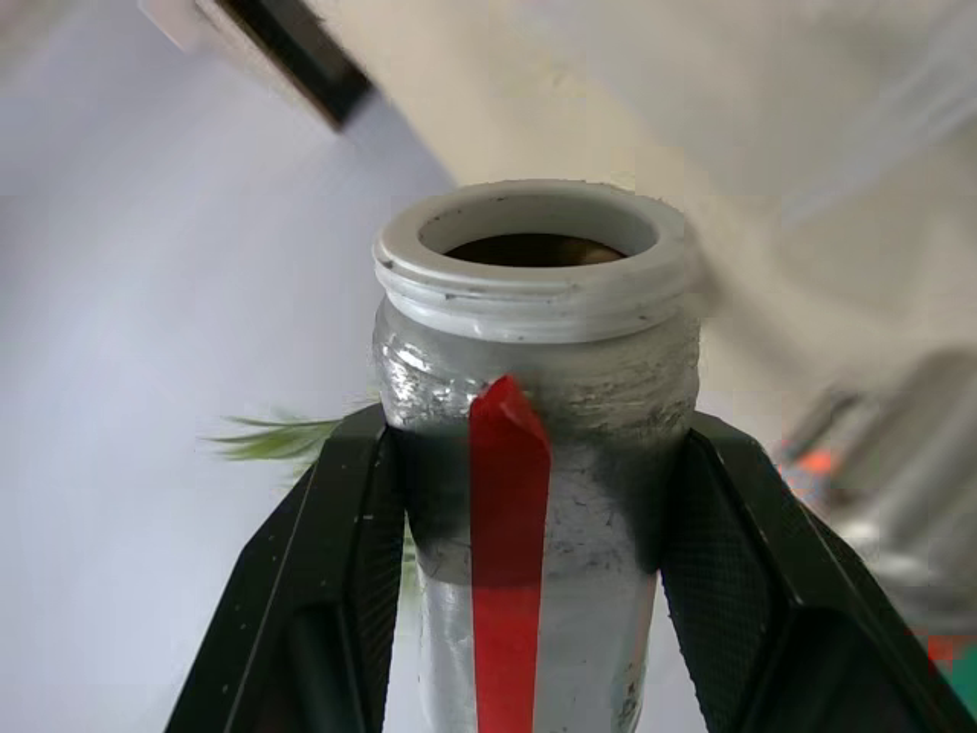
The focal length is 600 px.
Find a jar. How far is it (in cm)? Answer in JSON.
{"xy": [536, 368], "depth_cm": 6.8}
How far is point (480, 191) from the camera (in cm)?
8.5
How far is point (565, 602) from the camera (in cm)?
8.4
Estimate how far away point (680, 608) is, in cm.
8.5
